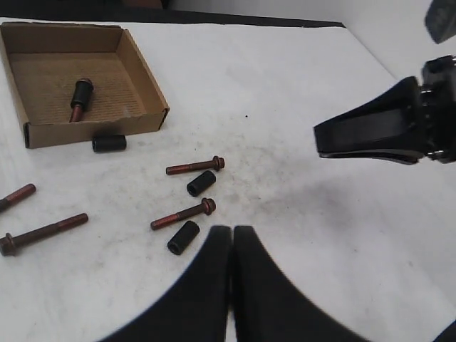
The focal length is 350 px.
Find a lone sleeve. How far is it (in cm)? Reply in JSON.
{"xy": [110, 144], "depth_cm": 39.2}
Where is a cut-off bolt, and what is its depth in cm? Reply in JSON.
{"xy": [16, 197], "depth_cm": 32.4}
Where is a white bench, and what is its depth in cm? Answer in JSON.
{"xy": [306, 214], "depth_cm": 45.7}
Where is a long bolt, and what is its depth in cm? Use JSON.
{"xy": [44, 233], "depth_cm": 31.4}
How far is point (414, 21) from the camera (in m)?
0.754
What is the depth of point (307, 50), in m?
0.740
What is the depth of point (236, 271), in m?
0.099
